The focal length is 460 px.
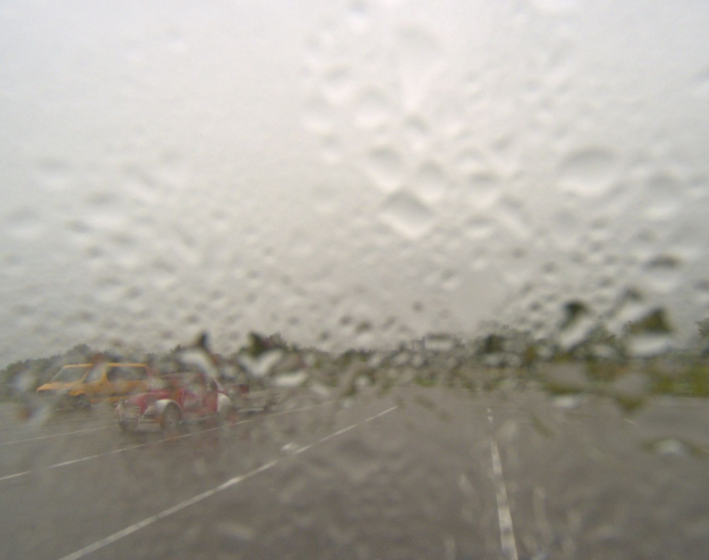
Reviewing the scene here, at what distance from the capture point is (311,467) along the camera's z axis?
746cm

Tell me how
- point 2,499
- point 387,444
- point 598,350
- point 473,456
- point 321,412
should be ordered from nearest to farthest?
point 2,499
point 473,456
point 387,444
point 321,412
point 598,350

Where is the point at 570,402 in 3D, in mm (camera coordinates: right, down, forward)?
(8400, 4695, 16997)

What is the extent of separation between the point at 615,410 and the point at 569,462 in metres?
8.69

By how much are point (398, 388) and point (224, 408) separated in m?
18.0

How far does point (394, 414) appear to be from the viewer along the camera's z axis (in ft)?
49.9

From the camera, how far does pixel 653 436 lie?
375 inches

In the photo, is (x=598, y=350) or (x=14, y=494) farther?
(x=598, y=350)

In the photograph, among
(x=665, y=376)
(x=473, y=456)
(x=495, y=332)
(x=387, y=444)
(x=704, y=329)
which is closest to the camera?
(x=473, y=456)

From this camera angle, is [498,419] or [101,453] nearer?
[101,453]

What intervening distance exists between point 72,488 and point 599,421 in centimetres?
1219

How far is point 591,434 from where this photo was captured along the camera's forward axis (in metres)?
10.1

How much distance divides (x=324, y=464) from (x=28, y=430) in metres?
11.2

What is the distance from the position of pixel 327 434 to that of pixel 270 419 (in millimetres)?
4392

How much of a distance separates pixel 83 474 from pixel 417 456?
5650 mm

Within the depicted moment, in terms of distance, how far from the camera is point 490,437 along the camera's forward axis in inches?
401

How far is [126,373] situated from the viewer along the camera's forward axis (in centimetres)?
2674

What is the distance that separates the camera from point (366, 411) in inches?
669

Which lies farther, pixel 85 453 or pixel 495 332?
pixel 495 332

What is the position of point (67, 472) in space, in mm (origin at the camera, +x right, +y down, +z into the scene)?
(-4819, 3241, 7603)

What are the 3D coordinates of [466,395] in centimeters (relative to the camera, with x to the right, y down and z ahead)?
(554, 564, 2189)

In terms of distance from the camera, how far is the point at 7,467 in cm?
815

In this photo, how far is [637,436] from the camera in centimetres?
964
